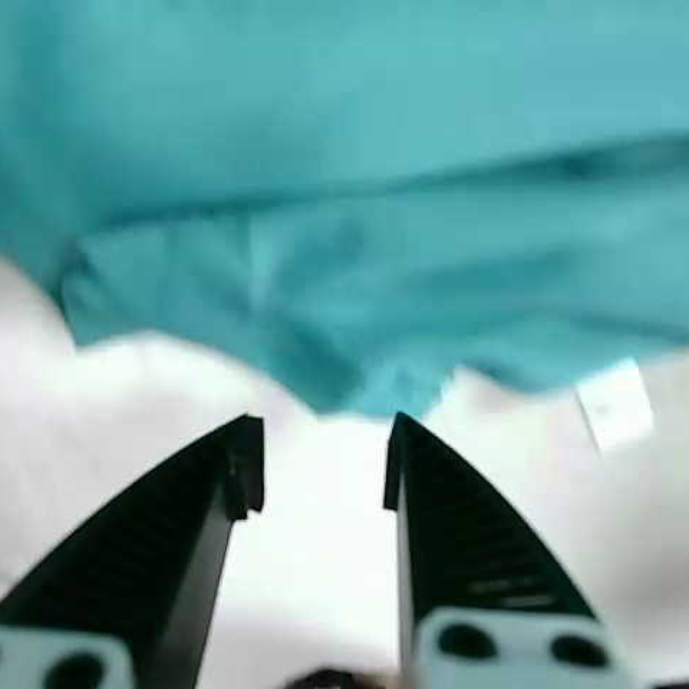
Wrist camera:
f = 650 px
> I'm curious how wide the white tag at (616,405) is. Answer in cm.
Just about 1.6 cm.
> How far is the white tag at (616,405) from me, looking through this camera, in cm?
16.9 cm, roughly.
